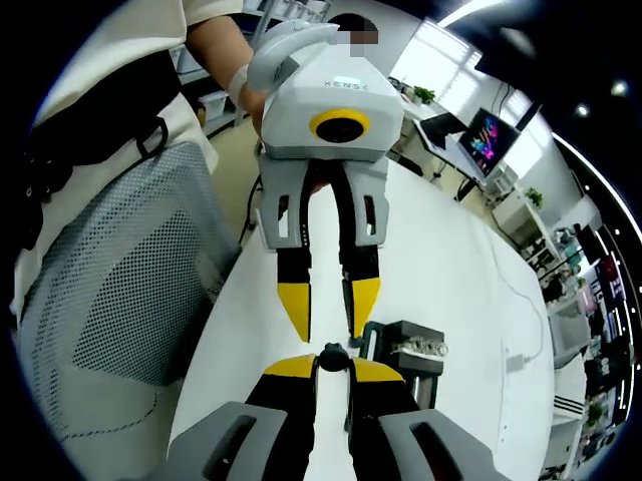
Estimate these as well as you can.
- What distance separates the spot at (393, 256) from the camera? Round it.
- The camera is 0.36 meters from the spot at (393, 256).
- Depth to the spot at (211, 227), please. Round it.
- That's 0.22 meters.
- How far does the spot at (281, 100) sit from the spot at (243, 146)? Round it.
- Somewhere around 1.91 meters.
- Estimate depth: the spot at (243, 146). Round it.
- Depth: 1.59 meters.
